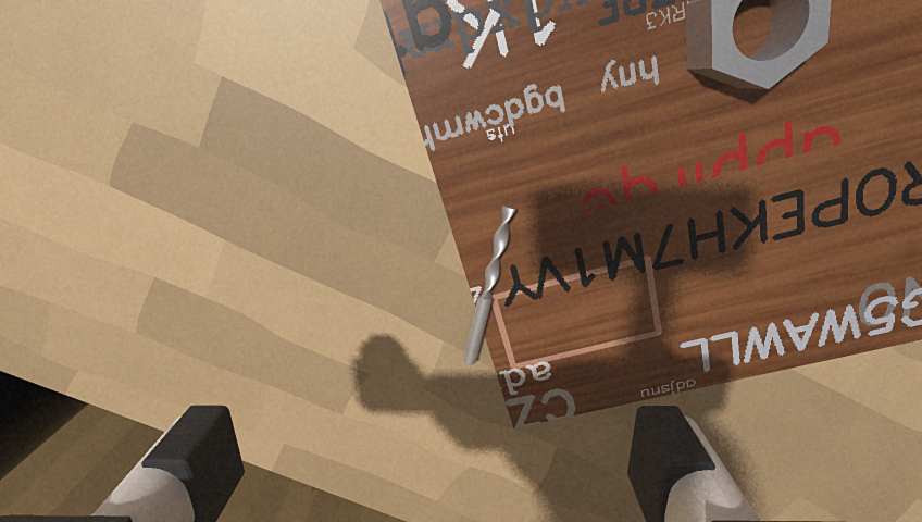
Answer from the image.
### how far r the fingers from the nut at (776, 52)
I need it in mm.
147

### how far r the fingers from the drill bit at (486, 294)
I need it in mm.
75

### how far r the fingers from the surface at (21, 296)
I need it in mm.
188

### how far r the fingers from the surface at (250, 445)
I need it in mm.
144

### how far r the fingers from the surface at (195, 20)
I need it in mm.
147

